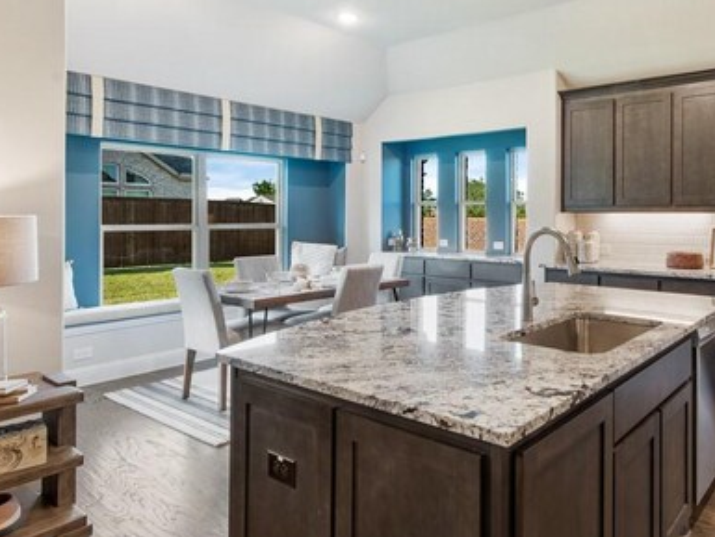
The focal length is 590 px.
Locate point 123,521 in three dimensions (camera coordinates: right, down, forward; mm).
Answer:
(-1027, 1140, 2849)

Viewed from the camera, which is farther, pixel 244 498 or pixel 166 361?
pixel 166 361

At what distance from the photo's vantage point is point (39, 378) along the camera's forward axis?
9.48 ft

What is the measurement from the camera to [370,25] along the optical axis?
5.67 m

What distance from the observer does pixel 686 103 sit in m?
4.48

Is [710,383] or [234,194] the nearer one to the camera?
[710,383]

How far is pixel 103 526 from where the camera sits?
2809 millimetres

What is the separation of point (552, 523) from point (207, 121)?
5.40 m

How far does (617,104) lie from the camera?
195 inches

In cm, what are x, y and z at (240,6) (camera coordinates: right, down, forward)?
(-94, -221, 524)

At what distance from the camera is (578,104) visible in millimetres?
5248

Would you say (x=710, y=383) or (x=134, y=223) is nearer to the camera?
(x=710, y=383)

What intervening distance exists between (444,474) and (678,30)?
15.1ft

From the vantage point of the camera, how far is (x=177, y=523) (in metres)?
2.79

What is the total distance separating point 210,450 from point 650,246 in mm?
4007

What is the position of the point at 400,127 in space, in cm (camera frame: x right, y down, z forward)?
(53, -164, 691)

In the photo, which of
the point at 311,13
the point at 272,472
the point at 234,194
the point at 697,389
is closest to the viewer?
the point at 272,472

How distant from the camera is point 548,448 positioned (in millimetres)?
1282

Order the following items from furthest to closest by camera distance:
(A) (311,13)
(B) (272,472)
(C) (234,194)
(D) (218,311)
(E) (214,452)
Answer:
1. (C) (234,194)
2. (A) (311,13)
3. (D) (218,311)
4. (E) (214,452)
5. (B) (272,472)

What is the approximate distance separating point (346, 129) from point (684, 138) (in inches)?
154

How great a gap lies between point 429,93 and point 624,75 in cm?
222

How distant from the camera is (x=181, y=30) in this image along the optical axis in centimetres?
518

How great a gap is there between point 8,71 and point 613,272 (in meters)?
4.20
